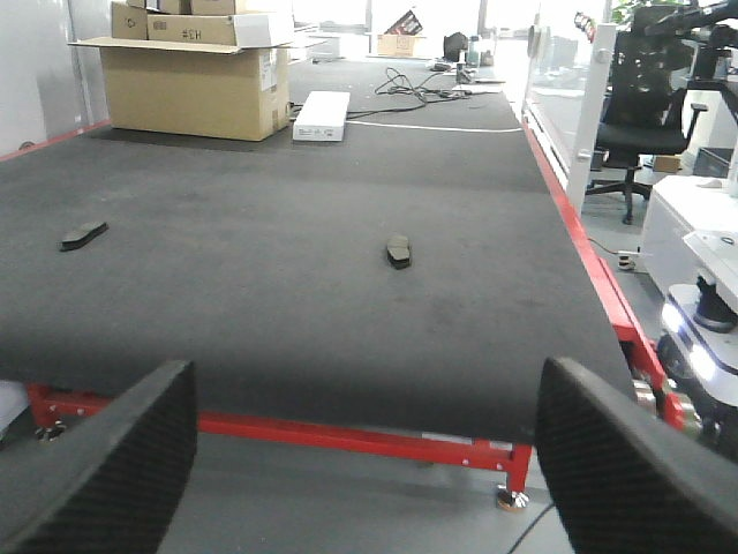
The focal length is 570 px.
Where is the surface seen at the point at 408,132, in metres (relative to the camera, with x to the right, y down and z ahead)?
(0.127, -0.399, 1.808)

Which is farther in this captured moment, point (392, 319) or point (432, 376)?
point (392, 319)

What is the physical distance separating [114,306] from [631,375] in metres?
0.61

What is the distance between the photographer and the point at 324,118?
137.0 centimetres

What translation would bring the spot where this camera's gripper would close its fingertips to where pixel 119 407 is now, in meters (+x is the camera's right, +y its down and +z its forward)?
(-0.043, -0.004, -0.021)

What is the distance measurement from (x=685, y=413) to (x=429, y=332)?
0.29m

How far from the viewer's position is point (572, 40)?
1482mm

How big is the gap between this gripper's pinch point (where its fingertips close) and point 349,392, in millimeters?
495

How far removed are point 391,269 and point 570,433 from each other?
786mm

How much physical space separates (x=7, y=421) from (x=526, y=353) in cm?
142.7

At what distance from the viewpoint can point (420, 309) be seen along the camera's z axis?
774 millimetres

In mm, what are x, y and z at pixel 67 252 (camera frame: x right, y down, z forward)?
(-431, -8, 822)

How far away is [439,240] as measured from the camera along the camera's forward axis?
3.290 ft

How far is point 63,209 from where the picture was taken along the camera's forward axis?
3.043 ft

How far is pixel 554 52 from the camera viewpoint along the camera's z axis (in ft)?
5.89

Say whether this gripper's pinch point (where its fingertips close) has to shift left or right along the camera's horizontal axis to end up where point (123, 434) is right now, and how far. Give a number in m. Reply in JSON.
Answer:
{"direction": "left", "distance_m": 0.038}

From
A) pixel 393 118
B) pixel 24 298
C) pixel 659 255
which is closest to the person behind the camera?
pixel 24 298

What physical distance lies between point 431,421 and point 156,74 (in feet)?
3.38

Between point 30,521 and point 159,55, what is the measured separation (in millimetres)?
1353

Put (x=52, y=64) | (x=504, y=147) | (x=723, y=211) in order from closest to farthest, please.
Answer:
1. (x=52, y=64)
2. (x=504, y=147)
3. (x=723, y=211)

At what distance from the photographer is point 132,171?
41.96 inches

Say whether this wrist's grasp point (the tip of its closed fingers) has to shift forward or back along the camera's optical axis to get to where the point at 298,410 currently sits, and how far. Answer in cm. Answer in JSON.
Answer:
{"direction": "forward", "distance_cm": 49.6}

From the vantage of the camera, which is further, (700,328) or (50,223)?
(700,328)

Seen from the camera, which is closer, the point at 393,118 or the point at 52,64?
the point at 52,64

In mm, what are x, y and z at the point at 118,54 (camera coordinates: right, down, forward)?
(-562, -456, 1290)

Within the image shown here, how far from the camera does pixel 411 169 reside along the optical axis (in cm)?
142.4

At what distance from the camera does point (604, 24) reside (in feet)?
3.73
